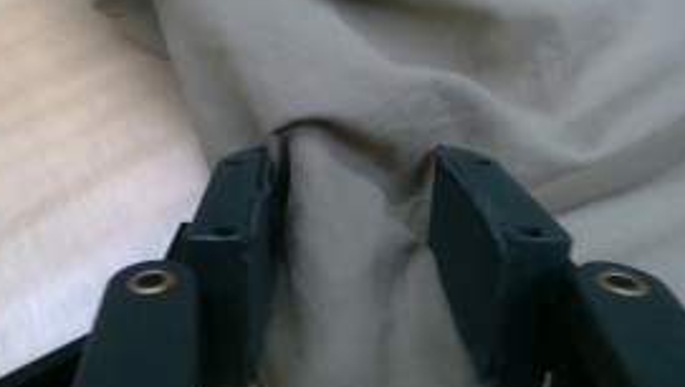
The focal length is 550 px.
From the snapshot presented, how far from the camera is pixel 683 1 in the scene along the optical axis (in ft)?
0.450

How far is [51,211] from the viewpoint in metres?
0.113

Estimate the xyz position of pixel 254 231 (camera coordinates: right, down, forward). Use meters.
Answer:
(-0.013, 0.005, 0.079)

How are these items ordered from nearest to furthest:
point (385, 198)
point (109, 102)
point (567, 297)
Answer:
point (567, 297) → point (385, 198) → point (109, 102)

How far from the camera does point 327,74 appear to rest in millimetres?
106

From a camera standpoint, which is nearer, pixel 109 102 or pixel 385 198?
pixel 385 198

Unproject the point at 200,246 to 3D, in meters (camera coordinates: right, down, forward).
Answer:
(-0.019, 0.007, 0.074)

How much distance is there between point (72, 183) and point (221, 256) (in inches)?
2.37

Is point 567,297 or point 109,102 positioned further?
point 109,102

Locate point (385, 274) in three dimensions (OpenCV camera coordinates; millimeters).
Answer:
(7, 13, 94)

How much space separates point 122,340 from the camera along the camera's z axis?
6.0 centimetres

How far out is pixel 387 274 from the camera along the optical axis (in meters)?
0.094

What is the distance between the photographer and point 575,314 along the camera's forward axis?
0.072m

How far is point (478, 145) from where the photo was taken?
0.108m

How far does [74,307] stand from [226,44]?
61 mm

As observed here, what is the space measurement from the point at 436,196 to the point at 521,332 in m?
0.027

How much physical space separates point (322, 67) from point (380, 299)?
0.046 metres

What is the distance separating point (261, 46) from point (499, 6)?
5.4cm

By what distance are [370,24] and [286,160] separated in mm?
44

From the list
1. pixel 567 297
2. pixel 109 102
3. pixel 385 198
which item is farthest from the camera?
pixel 109 102

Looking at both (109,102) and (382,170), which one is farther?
(109,102)

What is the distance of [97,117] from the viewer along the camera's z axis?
0.123 metres

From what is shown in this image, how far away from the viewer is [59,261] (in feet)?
0.355
